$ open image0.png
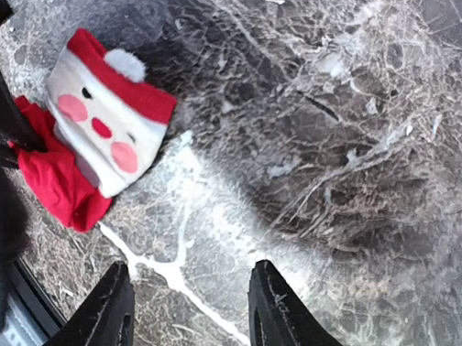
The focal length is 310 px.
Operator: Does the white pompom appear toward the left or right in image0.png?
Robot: left
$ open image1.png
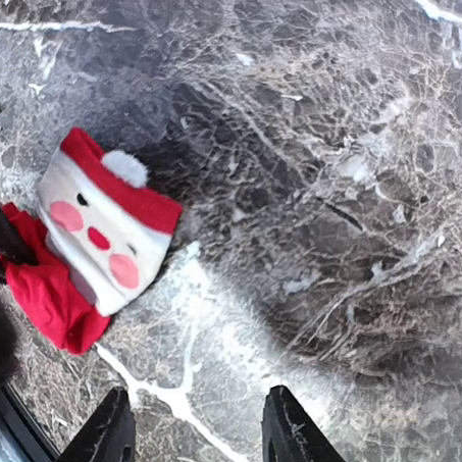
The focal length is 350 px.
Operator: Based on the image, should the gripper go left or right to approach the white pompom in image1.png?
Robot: left
